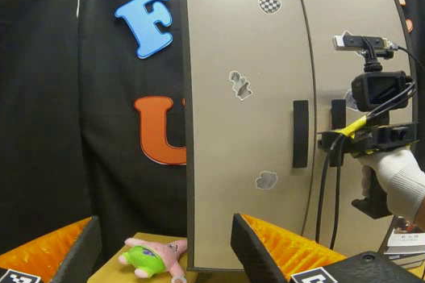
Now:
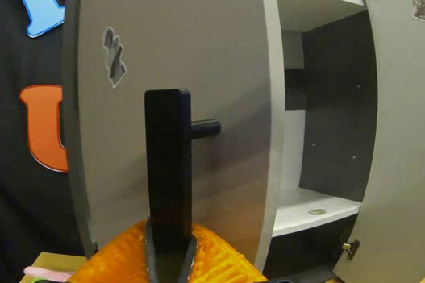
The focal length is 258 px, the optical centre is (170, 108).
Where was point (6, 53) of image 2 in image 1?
[119, 71]
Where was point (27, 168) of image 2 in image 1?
[137, 162]
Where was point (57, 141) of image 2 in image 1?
[165, 140]
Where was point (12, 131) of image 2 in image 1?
[128, 131]
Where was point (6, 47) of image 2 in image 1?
[119, 66]
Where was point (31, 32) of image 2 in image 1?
[141, 54]
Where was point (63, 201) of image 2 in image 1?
[165, 188]
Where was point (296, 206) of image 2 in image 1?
hidden
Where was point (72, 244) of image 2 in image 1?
[167, 224]
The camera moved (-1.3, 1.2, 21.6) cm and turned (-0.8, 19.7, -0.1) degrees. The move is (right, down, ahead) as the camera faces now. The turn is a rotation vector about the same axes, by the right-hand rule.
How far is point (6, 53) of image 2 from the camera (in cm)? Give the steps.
Same point in image 1: (119, 71)
Lens distortion: too large to triangulate
Estimated depth ≈ 69.4 cm
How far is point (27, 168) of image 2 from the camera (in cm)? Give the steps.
Same point in image 1: (137, 162)
Lens distortion: too large to triangulate
Estimated depth ≈ 71.5 cm
